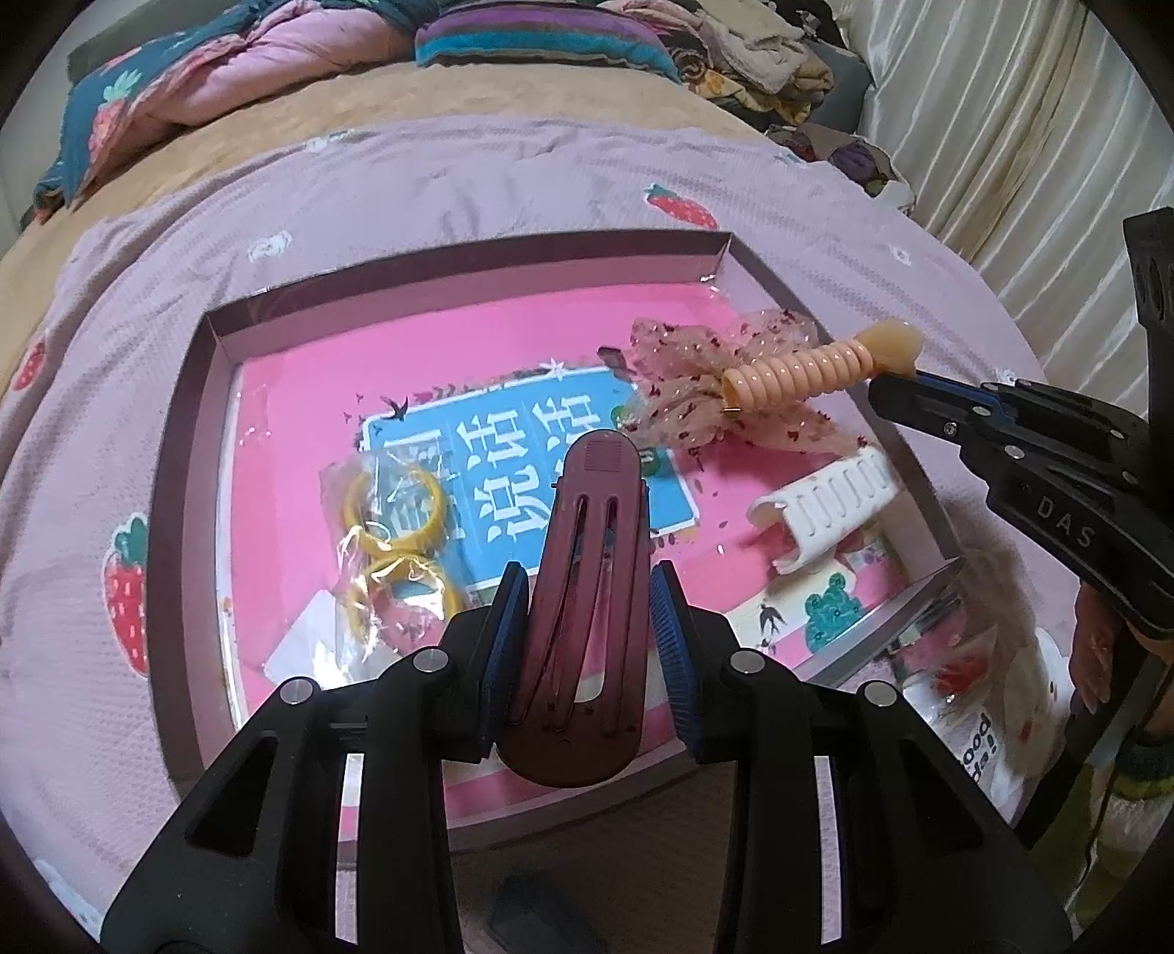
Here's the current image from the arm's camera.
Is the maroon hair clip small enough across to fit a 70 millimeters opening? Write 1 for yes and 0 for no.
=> 1
